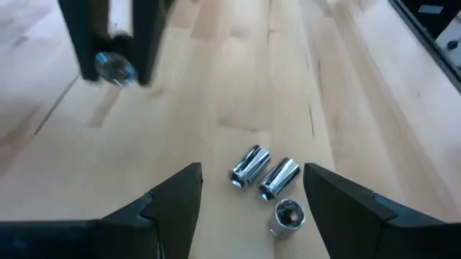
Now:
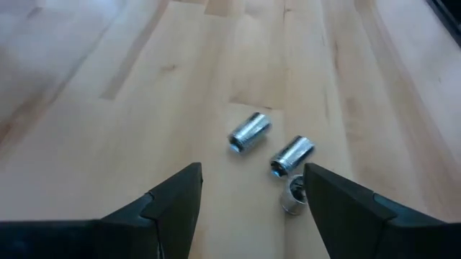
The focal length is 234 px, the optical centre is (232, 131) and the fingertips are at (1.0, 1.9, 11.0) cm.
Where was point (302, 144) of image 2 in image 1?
[288, 166]
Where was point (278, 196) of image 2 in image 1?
[267, 220]
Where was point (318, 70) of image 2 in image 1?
[302, 89]
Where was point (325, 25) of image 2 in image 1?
[308, 45]
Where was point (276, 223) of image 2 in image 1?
[266, 246]
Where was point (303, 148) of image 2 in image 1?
[290, 170]
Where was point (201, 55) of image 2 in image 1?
[187, 79]
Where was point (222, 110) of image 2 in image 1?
[211, 135]
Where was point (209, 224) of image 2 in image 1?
[204, 253]
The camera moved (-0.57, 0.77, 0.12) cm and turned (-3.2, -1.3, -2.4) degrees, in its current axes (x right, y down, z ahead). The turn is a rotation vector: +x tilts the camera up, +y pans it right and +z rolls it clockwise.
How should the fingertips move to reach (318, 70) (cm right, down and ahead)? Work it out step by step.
Same point in image 1: (302, 89)
Lens distortion: small
Corrected for the turn = (302, 89) rotated by (3.2, 1.3, 2.4) degrees = (311, 78)
Disparity in y = 78 - 70 = 8 px, too small to triangulate
Depth by eye: about 21.3 cm
Right of the camera = (x - centre x) * depth / focal length = (318 - 232) * 21.3 / 234 = 7.8 cm
Down from the camera = (y - centre y) * depth / focal length = (70 - 131) * 21.3 / 234 = -5.6 cm
Offset = (right, down, depth) - fingertips = (7.8, -5.6, 21.3) - (1.0, 1.9, 11.0) = (6.8, -7.5, 10.3) cm
If I closed now, would that point be between the fingertips? no
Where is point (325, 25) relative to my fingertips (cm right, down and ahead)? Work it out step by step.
Same point in image 1: (308, 45)
Lens distortion: small
Corrected for the turn = (308, 45) rotated by (3.2, 1.3, 2.4) degrees = (320, 33)
Disparity in y = 33 - 25 = 8 px, too small to triangulate
Depth by eye: about 25.5 cm
Right of the camera: about 10.3 cm
Down from the camera: about -11.7 cm
Offset = (right, down, depth) - fingertips = (10.3, -11.7, 25.5) - (1.0, 1.9, 11.0) = (9.3, -13.6, 14.5) cm
If I closed now, would that point be between the fingertips? no
